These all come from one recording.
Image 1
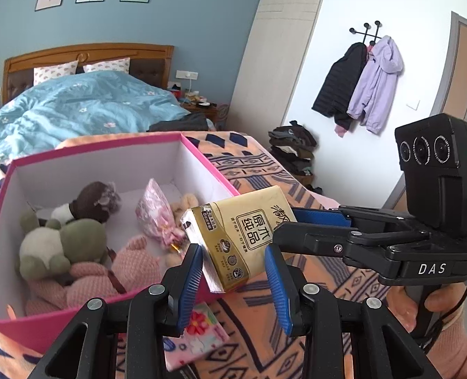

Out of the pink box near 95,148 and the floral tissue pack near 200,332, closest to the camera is the floral tissue pack.
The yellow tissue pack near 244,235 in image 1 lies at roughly 13 cm from the camera.
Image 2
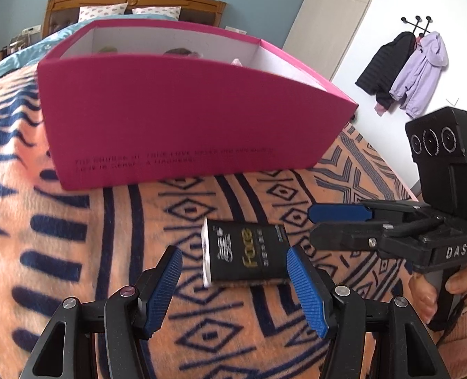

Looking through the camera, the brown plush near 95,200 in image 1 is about 23 cm away.
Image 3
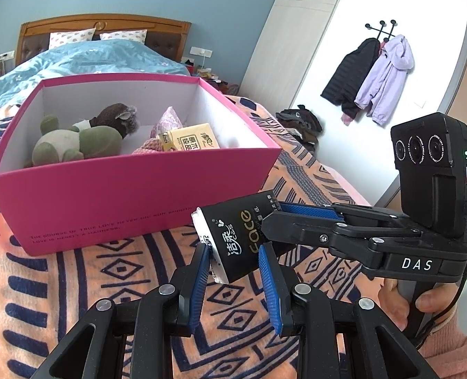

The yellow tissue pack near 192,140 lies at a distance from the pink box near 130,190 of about 12 cm.
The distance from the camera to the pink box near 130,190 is 16 cm.
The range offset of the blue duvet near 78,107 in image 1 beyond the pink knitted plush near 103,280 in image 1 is 77 cm.
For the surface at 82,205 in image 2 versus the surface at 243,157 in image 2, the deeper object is the surface at 243,157 in image 2.
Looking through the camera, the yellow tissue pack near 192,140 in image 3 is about 26 cm away.
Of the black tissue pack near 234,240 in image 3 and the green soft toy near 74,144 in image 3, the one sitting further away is the green soft toy.
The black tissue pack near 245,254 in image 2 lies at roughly 14 cm from the camera.
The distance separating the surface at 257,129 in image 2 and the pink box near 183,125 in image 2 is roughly 7 cm.
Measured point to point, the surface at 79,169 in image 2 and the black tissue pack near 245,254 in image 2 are 14 cm apart.
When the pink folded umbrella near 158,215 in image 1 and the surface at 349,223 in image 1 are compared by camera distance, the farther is the pink folded umbrella near 158,215 in image 1.
